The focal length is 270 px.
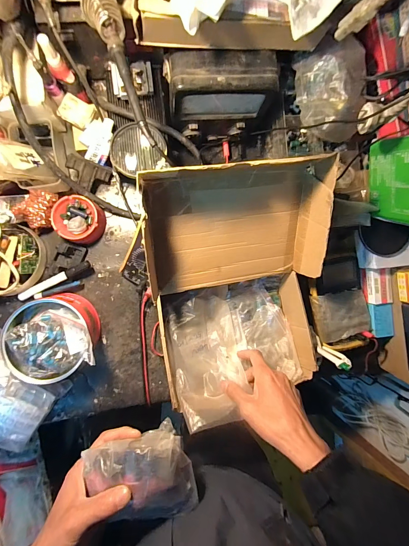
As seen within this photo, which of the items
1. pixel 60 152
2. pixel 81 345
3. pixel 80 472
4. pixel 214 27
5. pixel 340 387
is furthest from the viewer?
pixel 340 387

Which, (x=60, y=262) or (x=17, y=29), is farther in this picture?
(x=60, y=262)

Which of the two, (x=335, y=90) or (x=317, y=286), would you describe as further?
(x=317, y=286)

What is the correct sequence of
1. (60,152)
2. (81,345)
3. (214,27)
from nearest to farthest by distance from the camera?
(214,27) → (81,345) → (60,152)

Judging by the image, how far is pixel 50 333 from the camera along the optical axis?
0.431 meters

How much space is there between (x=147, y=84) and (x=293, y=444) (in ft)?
1.893

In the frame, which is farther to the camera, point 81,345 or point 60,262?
point 60,262

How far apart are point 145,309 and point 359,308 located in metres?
0.413

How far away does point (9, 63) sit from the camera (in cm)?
33.8

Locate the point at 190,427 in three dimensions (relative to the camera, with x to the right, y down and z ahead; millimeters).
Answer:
(-21, 223, 422)

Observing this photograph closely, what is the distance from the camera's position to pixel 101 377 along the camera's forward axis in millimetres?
524

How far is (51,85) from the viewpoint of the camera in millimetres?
404

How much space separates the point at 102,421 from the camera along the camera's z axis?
914 mm

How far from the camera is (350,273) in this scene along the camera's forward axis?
1.777 feet

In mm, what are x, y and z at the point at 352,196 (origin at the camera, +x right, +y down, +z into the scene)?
(258, -137, 471)

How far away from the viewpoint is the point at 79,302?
18.55 inches

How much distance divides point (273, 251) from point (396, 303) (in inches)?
10.57

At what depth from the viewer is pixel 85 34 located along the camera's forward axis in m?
0.400

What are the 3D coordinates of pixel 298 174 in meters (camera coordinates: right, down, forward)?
(0.138, -0.147, 0.393)

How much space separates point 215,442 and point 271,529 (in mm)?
314

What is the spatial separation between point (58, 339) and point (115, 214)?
9.39 inches

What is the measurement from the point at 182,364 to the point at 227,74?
0.456m

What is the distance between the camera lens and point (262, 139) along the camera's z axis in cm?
53.4
